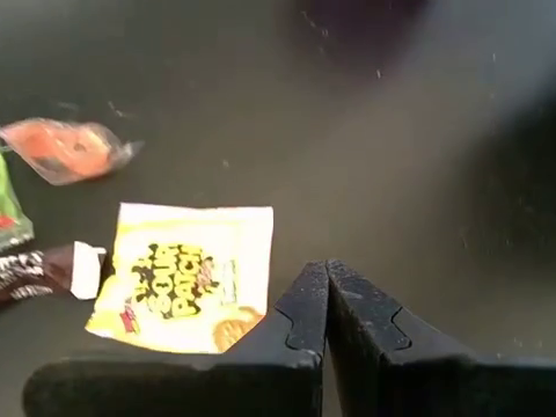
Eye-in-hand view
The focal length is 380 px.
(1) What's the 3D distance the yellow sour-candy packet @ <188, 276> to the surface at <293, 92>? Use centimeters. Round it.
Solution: 13 cm.
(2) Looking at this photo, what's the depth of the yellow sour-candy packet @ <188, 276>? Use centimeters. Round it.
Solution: 18 cm.
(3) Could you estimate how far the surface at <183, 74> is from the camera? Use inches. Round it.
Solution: 9 in.
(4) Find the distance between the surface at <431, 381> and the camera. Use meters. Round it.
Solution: 0.04 m.
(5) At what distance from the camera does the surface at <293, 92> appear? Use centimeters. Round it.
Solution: 24 cm.
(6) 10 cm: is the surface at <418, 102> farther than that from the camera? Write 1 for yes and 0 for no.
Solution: 1
